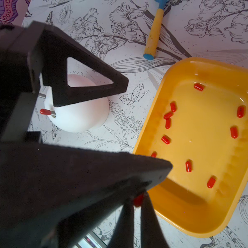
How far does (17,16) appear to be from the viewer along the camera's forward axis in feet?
1.932

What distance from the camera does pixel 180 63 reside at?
0.227 m

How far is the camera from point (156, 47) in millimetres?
304

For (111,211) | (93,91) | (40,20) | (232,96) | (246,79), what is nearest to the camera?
(111,211)

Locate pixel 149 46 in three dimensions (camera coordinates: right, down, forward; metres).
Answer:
(0.055, -0.159, 0.299)

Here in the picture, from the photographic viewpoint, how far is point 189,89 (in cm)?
27.5

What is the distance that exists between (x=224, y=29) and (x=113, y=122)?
0.977 feet

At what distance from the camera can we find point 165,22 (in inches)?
12.31

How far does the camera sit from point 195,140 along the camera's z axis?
0.262 meters

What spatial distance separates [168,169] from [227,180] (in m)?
0.219

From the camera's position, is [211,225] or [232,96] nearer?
[211,225]

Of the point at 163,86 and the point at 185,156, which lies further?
the point at 185,156

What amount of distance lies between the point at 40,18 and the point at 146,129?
1.783 ft

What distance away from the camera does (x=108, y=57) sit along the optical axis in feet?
1.217

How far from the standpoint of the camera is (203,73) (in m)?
0.238

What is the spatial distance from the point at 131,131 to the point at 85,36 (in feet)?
0.970

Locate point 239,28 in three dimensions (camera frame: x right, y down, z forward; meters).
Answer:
(0.224, -0.173, 0.248)
